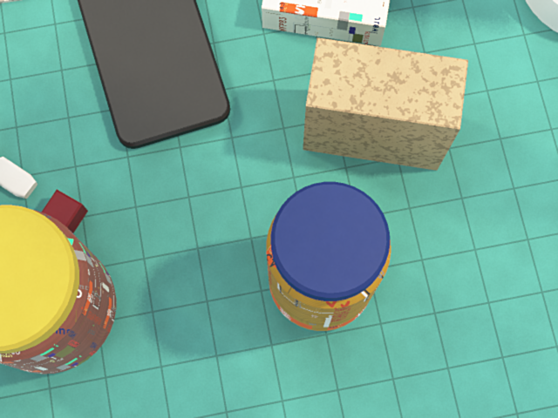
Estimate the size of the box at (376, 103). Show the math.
True size ≈ 8.3 cm
Edge pixels: (308, 93), (461, 116)
Apparent size = √((461 − 308)² + (116 − 93)²) = 155 px
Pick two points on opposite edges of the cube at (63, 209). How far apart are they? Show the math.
True size ≈ 2.2 cm
Edge pixels: (50, 200), (81, 221)
Apparent size = √((81 − 50)² + (221 − 200)²) = 37 px
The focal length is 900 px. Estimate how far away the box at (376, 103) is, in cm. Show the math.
Distance from the camera = focal length × true size ÷ apparent size = 900 × 8.3 ÷ 155 = 48.2 cm
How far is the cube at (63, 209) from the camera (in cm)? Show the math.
Distance from the camera = focal length × true size ÷ apparent size = 900 × 2.2 ÷ 37 = 53.5 cm
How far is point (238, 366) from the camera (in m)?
0.53
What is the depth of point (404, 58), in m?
0.49
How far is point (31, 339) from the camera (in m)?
0.43
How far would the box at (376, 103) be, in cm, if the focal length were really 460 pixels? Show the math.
Distance from the camera = focal length × true size ÷ apparent size = 460 × 8.3 ÷ 155 = 24.6 cm
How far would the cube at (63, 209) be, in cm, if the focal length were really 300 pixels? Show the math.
Distance from the camera = focal length × true size ÷ apparent size = 300 × 2.2 ÷ 37 = 17.8 cm
